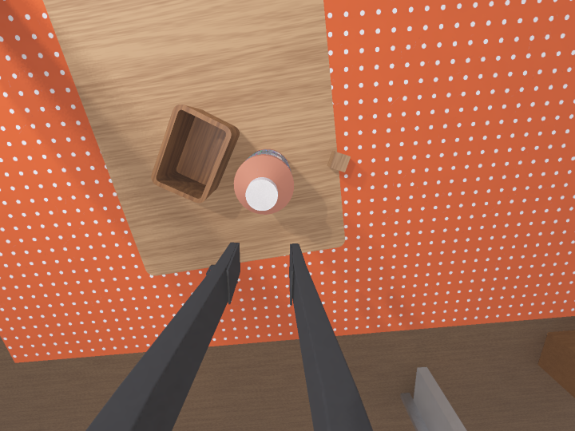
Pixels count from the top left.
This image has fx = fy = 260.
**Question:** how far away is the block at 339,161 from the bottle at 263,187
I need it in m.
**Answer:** About 0.152 metres.

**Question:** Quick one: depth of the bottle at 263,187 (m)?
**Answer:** About 0.237 metres.

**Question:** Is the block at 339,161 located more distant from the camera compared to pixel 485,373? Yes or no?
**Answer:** No.

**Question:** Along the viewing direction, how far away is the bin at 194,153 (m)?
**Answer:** About 0.357 metres.

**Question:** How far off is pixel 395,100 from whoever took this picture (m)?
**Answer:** About 0.347 metres.

